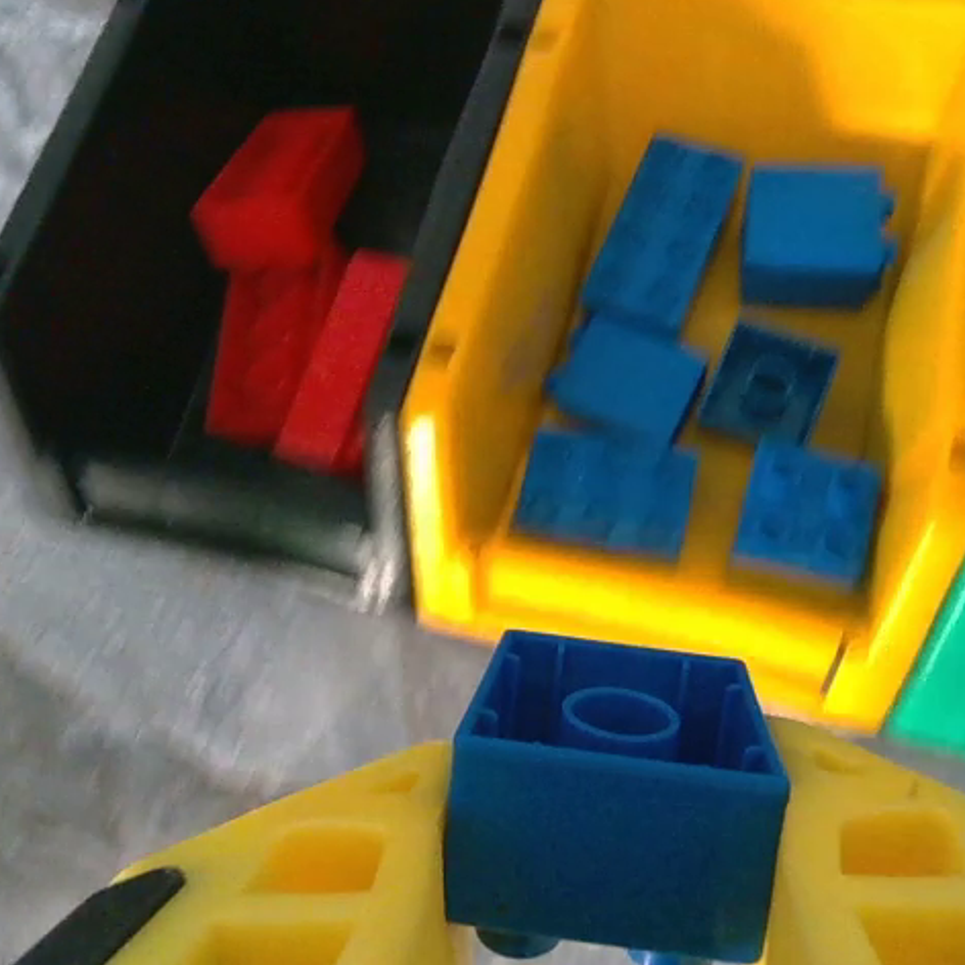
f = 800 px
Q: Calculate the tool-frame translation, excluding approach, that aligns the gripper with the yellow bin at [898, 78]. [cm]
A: right by 8.3, up by 7.8
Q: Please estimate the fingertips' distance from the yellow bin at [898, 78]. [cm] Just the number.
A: 20.8
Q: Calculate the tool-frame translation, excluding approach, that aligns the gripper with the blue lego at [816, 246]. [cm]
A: right by 6.5, up by 3.4
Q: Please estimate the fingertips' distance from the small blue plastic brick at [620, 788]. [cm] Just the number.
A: 2.5
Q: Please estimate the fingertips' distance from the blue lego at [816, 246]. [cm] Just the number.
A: 18.6
